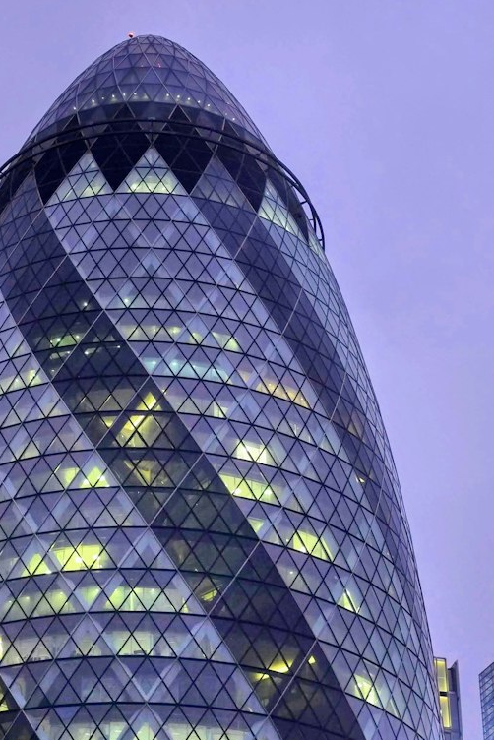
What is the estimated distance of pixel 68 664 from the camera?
76.4 metres

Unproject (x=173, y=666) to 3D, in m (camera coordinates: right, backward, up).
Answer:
(-2.57, -76.42, -10.40)

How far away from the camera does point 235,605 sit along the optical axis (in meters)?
78.5

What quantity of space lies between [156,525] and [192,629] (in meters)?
4.49

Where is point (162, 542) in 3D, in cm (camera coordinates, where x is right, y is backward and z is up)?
(-305, -7932, -628)

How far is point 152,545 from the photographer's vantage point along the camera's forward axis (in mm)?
79246

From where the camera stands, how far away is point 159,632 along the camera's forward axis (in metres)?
77.1

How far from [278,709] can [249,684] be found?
1.38m

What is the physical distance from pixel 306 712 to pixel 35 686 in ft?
31.7

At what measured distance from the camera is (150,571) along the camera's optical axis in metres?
78.6

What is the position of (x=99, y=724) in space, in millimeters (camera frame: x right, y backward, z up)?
(-5027, -74503, -12136)

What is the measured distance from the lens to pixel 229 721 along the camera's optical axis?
75433 millimetres

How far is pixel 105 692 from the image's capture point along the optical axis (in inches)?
2971

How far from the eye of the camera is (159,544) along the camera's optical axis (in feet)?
260

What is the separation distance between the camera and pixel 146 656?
251ft

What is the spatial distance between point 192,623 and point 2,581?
736 centimetres

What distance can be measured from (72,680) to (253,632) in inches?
269
